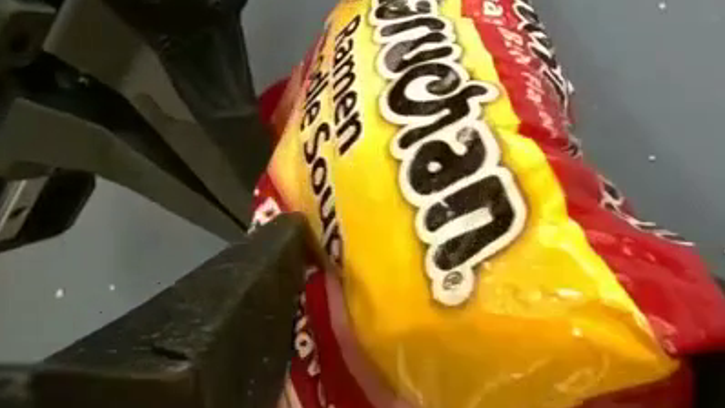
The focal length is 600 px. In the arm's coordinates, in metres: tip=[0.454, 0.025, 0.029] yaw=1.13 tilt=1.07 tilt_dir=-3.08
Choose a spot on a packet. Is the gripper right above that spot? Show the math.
Packet: pixel (449, 237)
Where the gripper would land: (446, 242)
Gap right in the picture ≈ 0.012 m
Gap up in the picture ≈ -0.007 m
Picture right, in the arm's axes = (cos(yaw), sin(yaw)) = (cos(1.13), sin(1.13)) = (0.427, 0.904)
Picture up, in the arm's axes = (-sin(yaw), cos(yaw)) = (-0.904, 0.427)
Move = gap right × picture right + gap up × picture up = 0.012 × (0.427, 0.904) + (-0.007) × (-0.904, 0.427) = (0.011, 0.008) m
Target = tip + move = (0.454, 0.025) + (0.011, 0.008) = (0.465, 0.033) m
Length of the move = √(0.011² + 0.008²) = 0.014 m
Lined up (within 0.02 m)? 0.014 < 0.02, so yes
